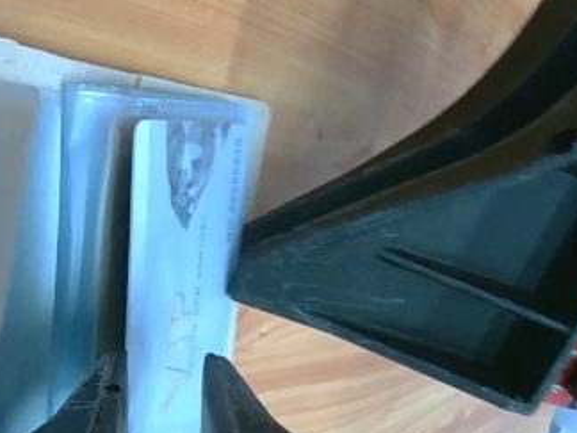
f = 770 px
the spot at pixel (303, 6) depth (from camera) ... 220 millimeters
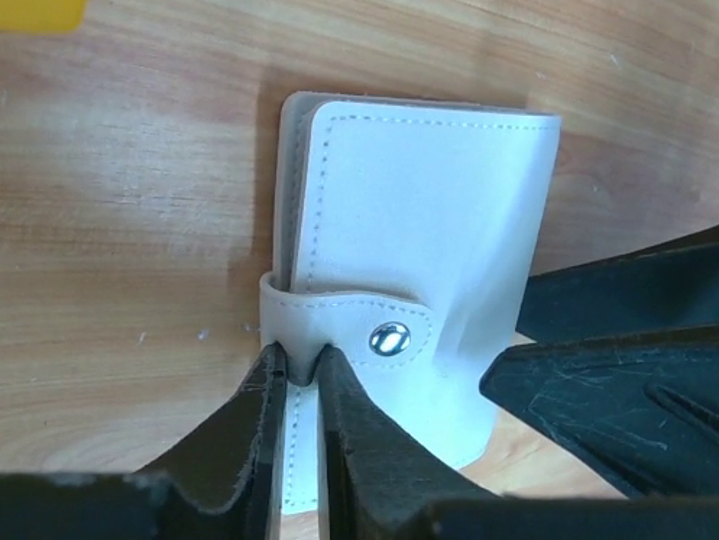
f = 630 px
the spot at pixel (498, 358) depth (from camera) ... 154 millimeters
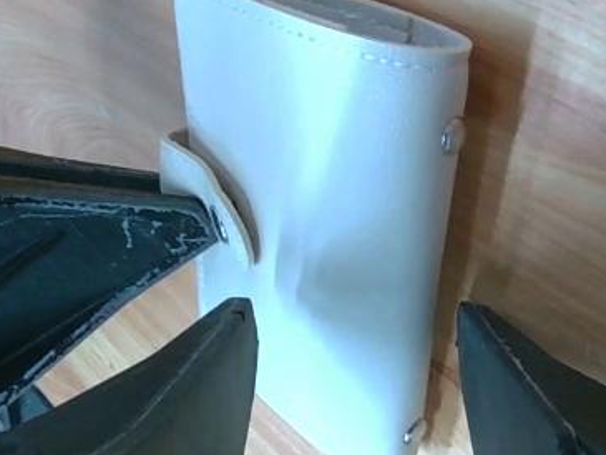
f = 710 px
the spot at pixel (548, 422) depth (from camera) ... 87 millimeters
